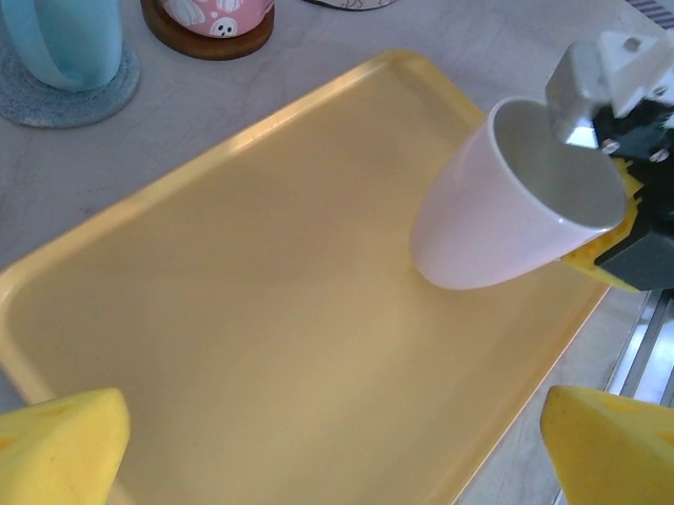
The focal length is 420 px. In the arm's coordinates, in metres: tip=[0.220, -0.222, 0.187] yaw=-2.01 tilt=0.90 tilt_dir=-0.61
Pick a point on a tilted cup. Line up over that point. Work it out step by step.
Tilted cup: at (495, 231)
Going straight down, the gripper lands at: (273, 430)
Offset right in the picture ≈ 0.096 m
Offset up in the picture ≈ 0.086 m
Picture right, in the arm's axes = (cos(yaw), sin(yaw)) = (cos(-2.01), sin(-2.01)) = (-0.425, -0.905)
Picture up, in the arm's axes = (-sin(yaw), cos(yaw)) = (0.905, -0.425)
Move = offset right × picture right + offset up × picture up = 0.096 × (-0.425, -0.905) + 0.086 × (0.905, -0.425) = (0.037, -0.123) m
New position = tip + move = (0.220, -0.222) + (0.037, -0.123) = (0.257, -0.345) m
Distance to move = √(0.037² + (-0.123)²) = 0.128 m
Lined up already (within 0.02 m)? 0.128 ≥ 0.02, so no
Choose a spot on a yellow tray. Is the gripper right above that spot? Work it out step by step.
Yellow tray: at (211, 347)
Going straight down, the gripper lands at: (273, 430)
Offset right in the picture ≈ -0.040 m
Offset up in the picture ≈ 0.047 m
Picture right, in the arm's axes = (cos(yaw), sin(yaw)) = (cos(-2.01), sin(-2.01)) = (-0.425, -0.905)
Picture up, in the arm's axes = (-sin(yaw), cos(yaw)) = (0.905, -0.425)
Move = offset right × picture right + offset up × picture up = -0.040 × (-0.425, -0.905) + 0.047 × (0.905, -0.425) = (0.060, 0.016) m
New position = tip + move = (0.220, -0.222) + (0.060, 0.016) = (0.280, -0.206) m
Distance to move = √(0.060² + 0.016²) = 0.062 m
Lined up (within 0.02 m)? 0.062 ≥ 0.02, so no
